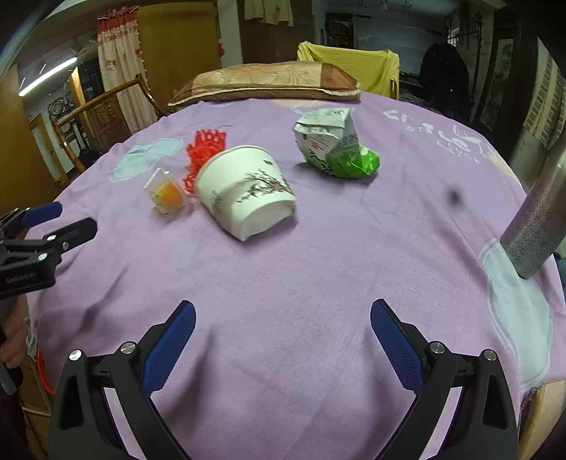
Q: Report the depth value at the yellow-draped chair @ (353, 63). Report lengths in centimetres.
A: 84.8 centimetres.
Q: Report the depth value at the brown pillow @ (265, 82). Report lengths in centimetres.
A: 49.2 centimetres.
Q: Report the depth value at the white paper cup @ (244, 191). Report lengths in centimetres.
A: 16.6 centimetres.
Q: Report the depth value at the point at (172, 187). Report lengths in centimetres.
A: 19.0 centimetres.
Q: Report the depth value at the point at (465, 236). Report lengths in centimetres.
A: 16.5 centimetres.
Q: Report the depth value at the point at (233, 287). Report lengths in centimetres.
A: 15.3 centimetres.
